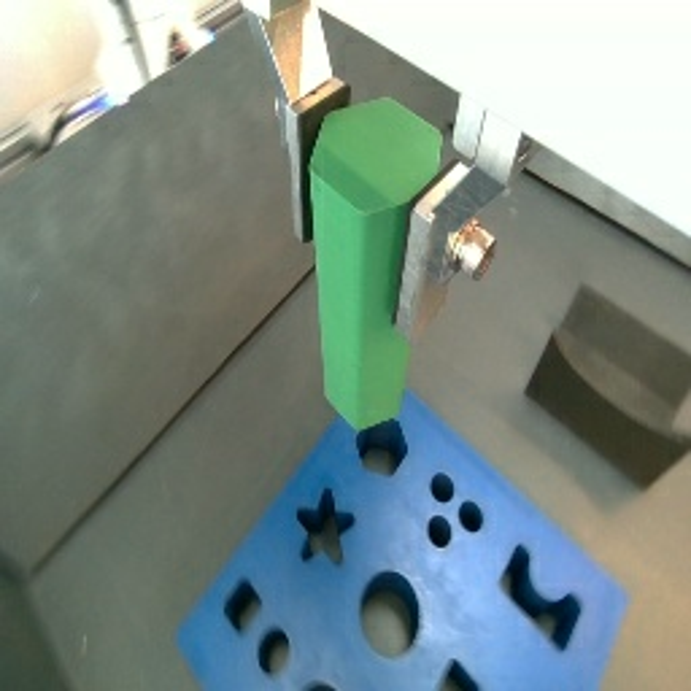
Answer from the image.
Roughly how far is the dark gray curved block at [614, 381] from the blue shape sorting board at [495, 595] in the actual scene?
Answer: 20.5 cm
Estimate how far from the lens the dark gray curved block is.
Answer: 39.1 cm
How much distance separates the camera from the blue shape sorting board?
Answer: 29.6 cm
